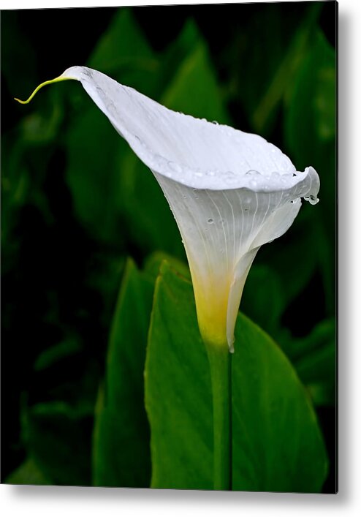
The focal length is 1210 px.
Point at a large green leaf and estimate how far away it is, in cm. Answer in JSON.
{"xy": [255, 405], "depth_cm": 65.8}
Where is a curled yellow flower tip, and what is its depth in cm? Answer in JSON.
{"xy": [41, 86], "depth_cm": 52.0}
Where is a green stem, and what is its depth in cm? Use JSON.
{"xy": [221, 414], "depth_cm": 55.9}
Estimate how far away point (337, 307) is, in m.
0.664
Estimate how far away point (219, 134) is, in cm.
59.9
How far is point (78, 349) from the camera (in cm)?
70.5
